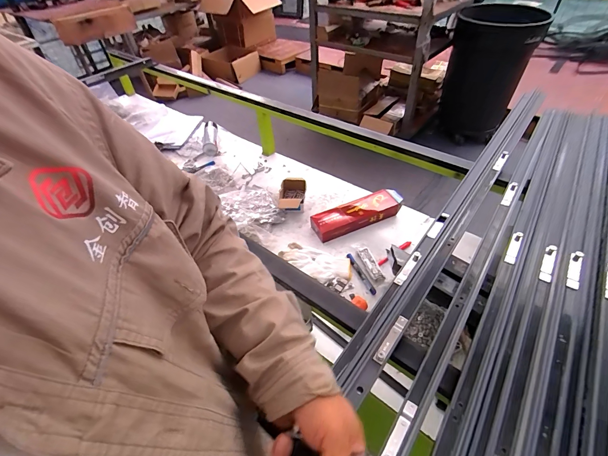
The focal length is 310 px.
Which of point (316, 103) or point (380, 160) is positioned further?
point (316, 103)

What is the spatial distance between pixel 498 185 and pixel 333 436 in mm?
746

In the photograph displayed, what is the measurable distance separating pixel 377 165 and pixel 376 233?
53.31 inches

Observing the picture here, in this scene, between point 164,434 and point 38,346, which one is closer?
point 38,346

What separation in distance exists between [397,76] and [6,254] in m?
2.83

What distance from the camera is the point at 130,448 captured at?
7.50 inches

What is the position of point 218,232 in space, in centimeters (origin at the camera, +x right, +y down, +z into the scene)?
(-9.8, 0.5, 35.6)

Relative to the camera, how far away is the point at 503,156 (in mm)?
787

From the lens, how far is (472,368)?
1.463 feet

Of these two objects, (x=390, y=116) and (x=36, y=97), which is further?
(x=390, y=116)

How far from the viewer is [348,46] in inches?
85.88

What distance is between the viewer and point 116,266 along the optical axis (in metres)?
0.21

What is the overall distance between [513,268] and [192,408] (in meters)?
0.56

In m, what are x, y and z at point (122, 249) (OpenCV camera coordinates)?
(-0.128, 0.015, 0.219)

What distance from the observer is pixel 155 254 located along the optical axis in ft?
0.77

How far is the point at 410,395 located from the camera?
1.385ft

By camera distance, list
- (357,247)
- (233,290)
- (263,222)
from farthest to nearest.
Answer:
(263,222) → (357,247) → (233,290)

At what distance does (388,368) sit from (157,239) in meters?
0.64

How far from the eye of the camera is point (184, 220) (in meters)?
0.31

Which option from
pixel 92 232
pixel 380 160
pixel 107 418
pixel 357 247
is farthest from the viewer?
pixel 380 160

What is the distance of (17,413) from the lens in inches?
5.78

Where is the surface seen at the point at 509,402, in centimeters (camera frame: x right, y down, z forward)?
(26.2, 22.3, 39.5)

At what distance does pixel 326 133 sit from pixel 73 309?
38.99 inches
